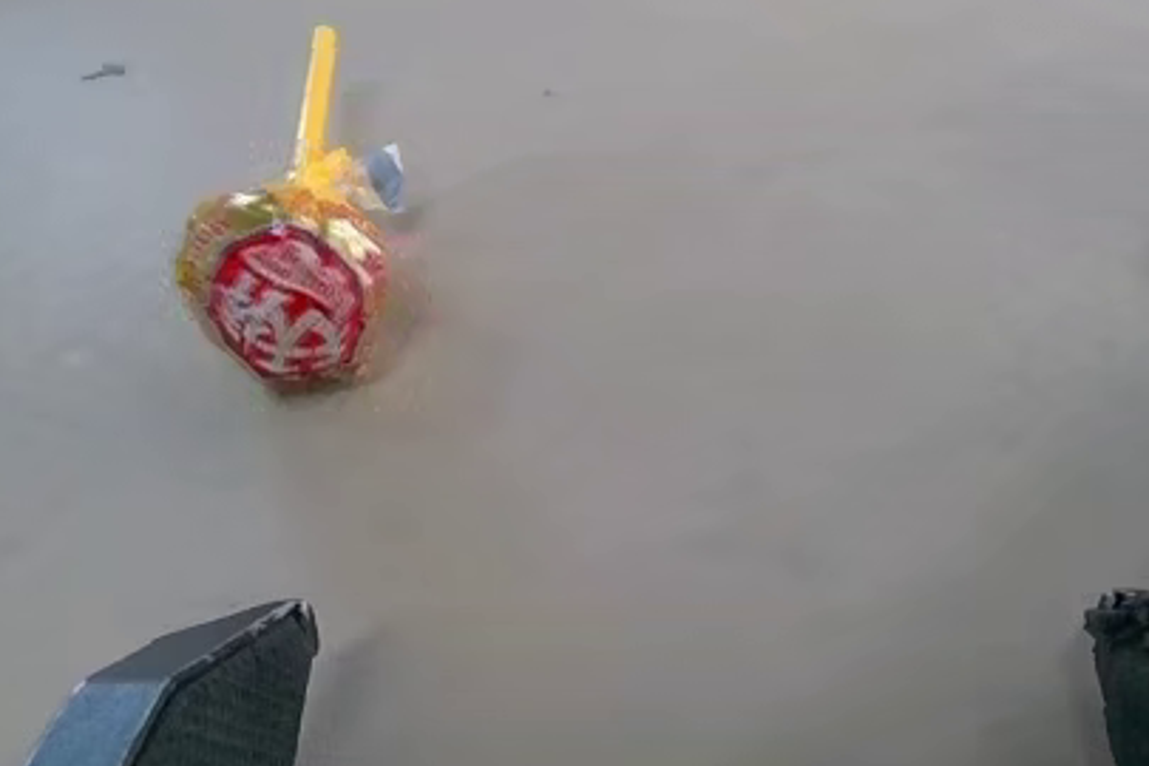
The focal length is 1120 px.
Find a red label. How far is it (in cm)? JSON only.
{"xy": [287, 304], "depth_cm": 13.6}
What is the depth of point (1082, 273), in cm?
14.2
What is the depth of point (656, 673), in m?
0.112
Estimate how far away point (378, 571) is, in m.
0.126
